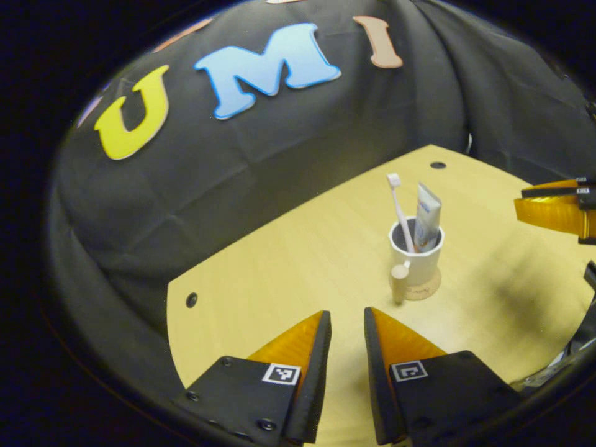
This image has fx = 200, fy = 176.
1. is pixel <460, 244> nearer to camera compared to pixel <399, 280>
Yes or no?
No.
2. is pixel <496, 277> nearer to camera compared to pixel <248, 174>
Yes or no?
Yes.
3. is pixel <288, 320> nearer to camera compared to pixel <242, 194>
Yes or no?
Yes.
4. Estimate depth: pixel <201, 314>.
Approximately 43.3 centimeters.
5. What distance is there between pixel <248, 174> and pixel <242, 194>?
Approximately 6.0 centimeters.
